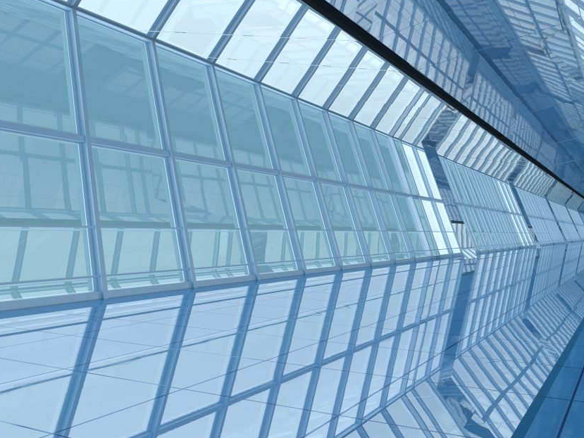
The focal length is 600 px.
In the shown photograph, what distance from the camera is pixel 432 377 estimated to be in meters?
4.34

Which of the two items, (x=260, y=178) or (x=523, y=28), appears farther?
(x=260, y=178)

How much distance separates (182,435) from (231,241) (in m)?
38.5

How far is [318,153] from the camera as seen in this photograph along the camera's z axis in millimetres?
39023

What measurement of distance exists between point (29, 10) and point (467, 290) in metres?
55.0

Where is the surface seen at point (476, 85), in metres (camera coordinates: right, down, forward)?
(3.63, -2.56, 11.56)

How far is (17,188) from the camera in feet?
175

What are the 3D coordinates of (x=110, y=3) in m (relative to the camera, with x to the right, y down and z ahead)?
(-2.79, -3.21, 8.62)

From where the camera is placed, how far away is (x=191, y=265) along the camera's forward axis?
1049 centimetres

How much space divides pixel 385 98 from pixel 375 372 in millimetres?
9936

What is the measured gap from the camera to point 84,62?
5190 cm

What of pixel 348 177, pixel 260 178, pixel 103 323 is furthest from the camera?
pixel 260 178

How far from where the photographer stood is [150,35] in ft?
35.2

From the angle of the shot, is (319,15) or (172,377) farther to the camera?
(319,15)

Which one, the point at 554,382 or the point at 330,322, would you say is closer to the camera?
the point at 554,382

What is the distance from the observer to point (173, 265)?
148 feet

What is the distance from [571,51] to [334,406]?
911 centimetres

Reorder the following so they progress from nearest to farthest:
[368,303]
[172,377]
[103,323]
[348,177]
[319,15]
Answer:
[172,377] < [103,323] < [319,15] < [368,303] < [348,177]

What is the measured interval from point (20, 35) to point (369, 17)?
5515cm

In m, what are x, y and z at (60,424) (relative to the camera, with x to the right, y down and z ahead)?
(-1.12, 0.95, 3.25)

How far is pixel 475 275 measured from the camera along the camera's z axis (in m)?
14.1

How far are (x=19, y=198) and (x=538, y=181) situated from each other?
41.9 metres

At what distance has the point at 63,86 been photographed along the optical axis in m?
52.4
